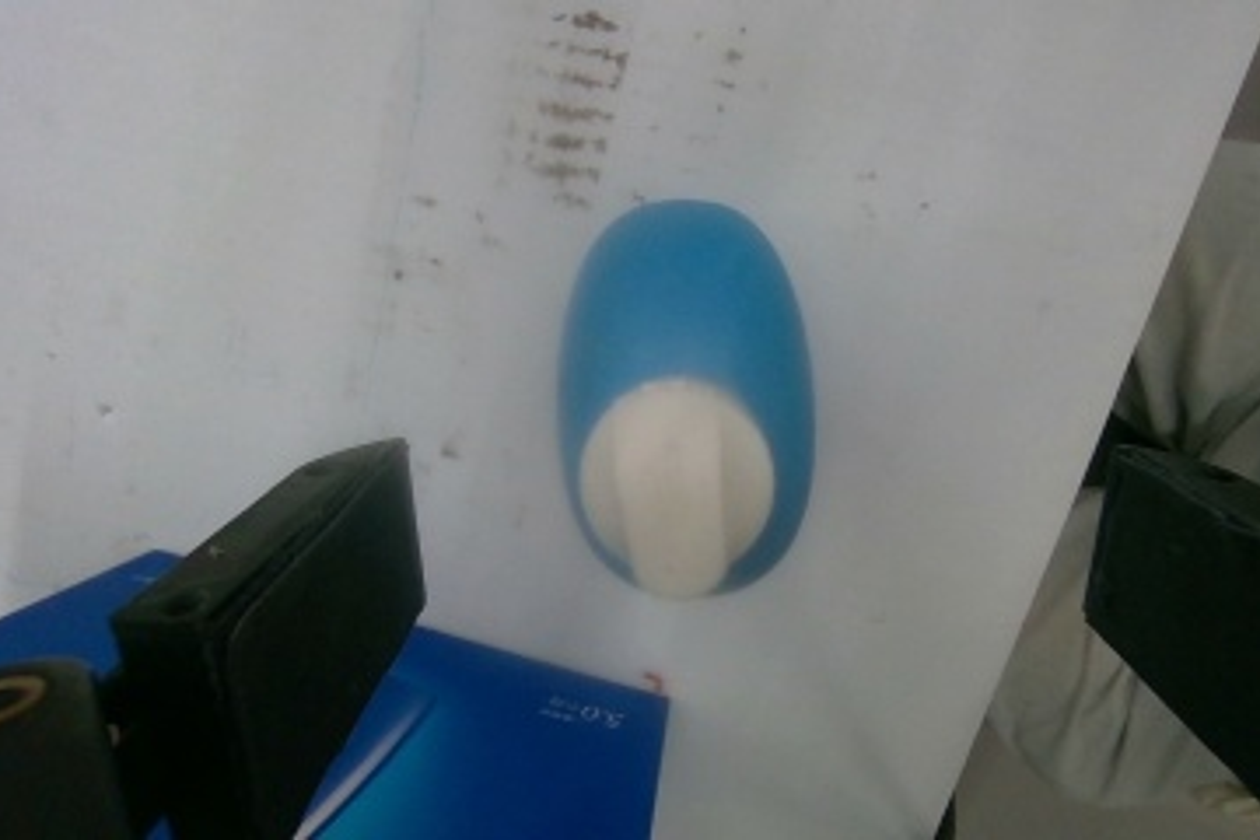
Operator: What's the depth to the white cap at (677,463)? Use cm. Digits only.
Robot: 12.1
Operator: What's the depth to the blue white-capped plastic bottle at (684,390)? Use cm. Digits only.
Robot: 12.9
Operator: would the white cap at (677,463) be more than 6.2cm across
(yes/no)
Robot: no
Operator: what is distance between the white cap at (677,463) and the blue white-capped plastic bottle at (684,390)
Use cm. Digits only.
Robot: 1.5
